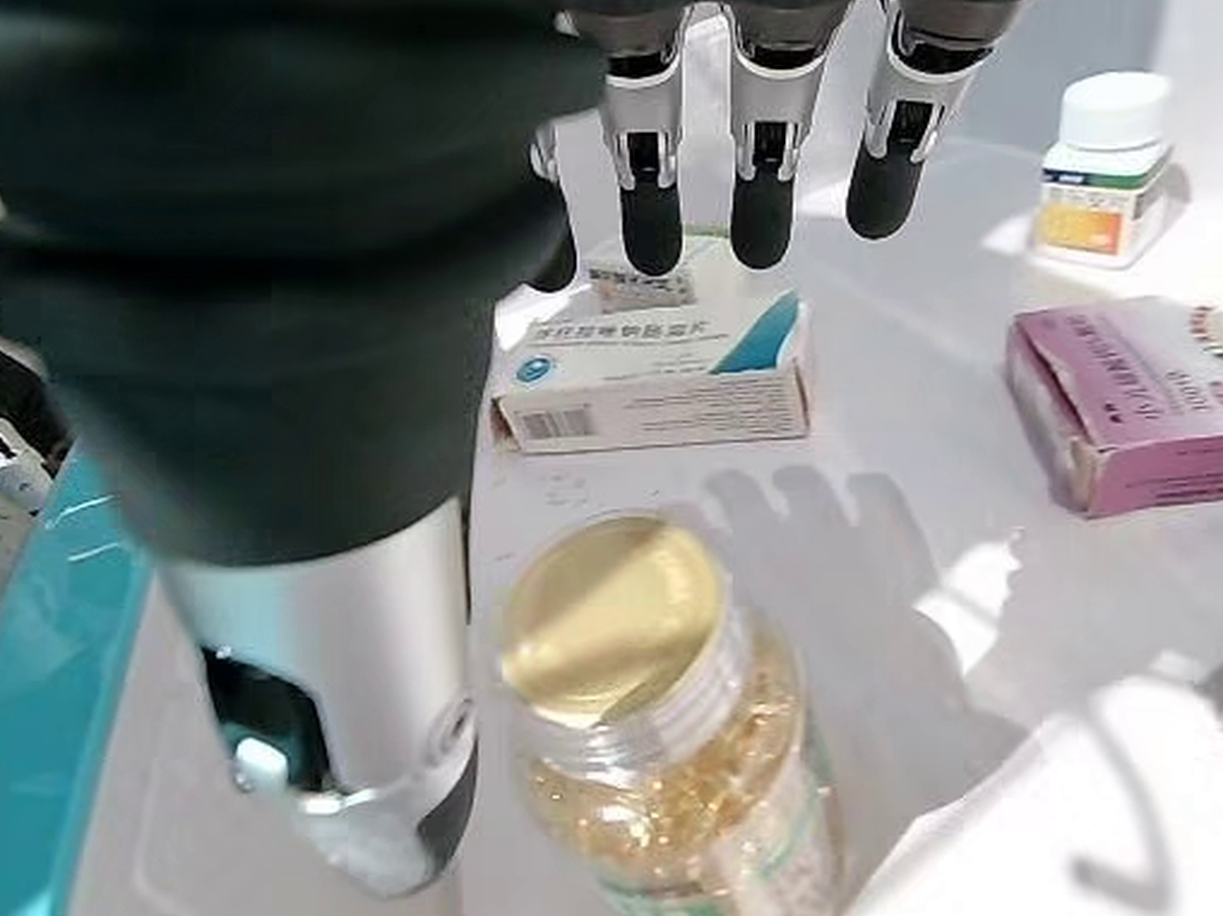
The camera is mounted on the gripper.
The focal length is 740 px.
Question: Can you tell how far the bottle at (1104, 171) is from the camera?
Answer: around 0.306 m

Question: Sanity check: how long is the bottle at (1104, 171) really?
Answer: around 0.078 m

